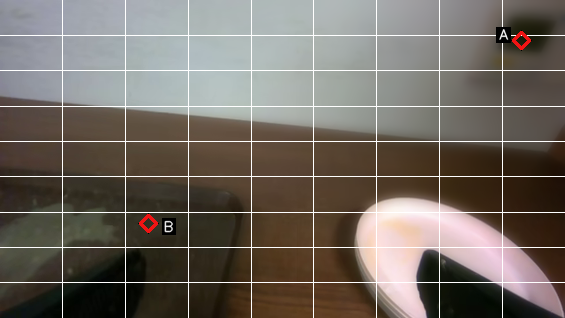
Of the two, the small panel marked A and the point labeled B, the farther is the small panel marked A.
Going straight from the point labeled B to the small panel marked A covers 0.685 m.
